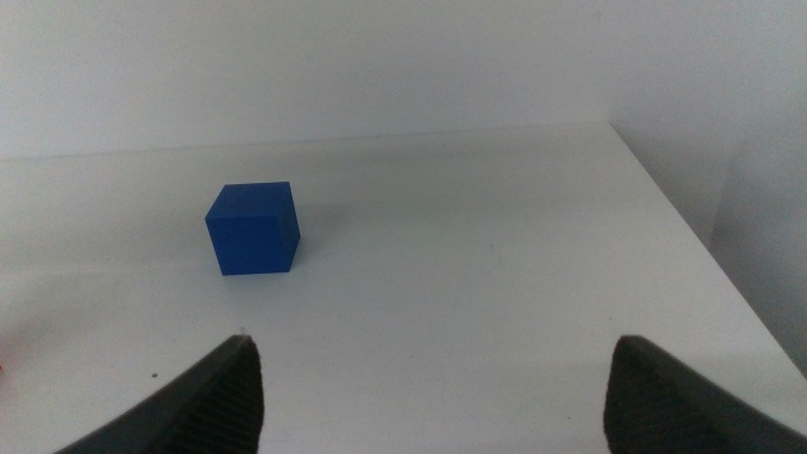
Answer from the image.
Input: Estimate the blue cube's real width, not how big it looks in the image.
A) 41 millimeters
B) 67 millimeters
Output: B
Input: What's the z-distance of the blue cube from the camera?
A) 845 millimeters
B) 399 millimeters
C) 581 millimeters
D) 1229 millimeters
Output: B
